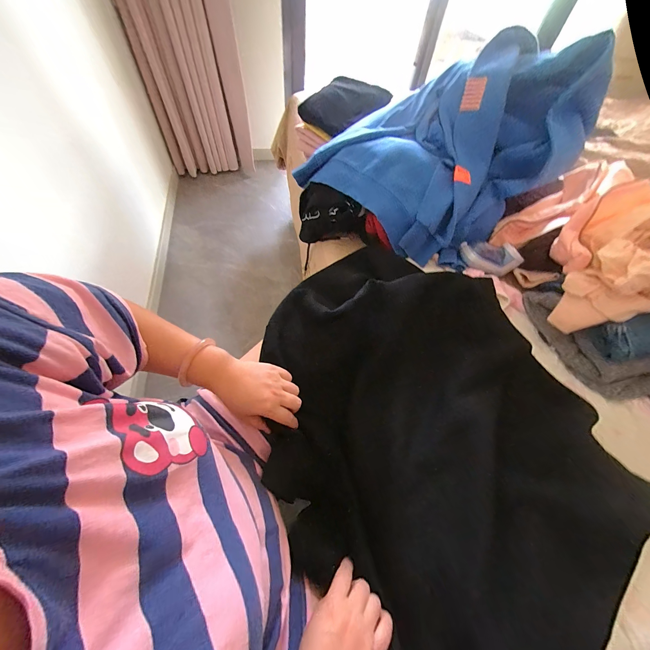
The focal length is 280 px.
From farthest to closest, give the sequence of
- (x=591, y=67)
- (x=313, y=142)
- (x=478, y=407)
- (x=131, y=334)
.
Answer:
(x=313, y=142)
(x=591, y=67)
(x=478, y=407)
(x=131, y=334)

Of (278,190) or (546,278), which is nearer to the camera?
(546,278)

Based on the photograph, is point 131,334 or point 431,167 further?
point 431,167

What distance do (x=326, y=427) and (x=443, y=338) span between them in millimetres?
236

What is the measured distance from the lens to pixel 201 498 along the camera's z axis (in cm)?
26.2

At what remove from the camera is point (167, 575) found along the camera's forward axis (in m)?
0.20

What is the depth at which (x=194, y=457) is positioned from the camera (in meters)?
0.27

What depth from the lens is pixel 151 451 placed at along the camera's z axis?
0.23m

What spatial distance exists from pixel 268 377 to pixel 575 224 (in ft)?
1.93

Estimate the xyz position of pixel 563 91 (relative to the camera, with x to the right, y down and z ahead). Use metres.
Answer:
(0.415, -0.408, 0.493)

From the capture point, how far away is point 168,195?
1.10 m

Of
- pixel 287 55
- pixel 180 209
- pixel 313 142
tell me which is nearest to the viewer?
pixel 313 142

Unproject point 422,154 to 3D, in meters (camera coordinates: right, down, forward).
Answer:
(0.187, -0.329, 0.544)

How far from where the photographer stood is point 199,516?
252 millimetres

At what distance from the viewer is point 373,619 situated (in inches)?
12.50

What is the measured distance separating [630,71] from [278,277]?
5.629 ft

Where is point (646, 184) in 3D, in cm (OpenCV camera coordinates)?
(53.1, -23.3, 46.7)

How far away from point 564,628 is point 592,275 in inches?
18.63

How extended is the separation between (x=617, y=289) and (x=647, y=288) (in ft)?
0.15

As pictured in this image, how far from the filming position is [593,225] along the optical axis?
494 millimetres

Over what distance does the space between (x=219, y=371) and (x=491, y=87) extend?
0.67 meters

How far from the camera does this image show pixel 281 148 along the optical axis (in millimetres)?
1091

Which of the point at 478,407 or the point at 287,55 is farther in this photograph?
the point at 287,55
